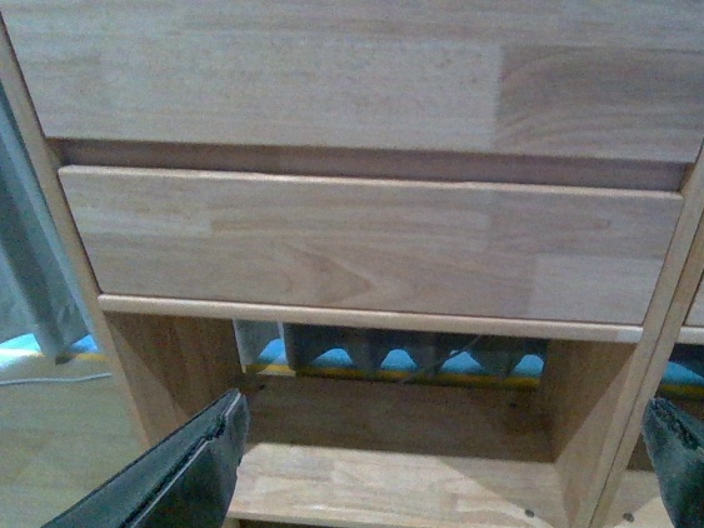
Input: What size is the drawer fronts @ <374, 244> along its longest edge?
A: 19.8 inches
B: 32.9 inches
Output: A
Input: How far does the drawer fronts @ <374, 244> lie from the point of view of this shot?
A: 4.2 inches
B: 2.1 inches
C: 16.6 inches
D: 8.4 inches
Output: C
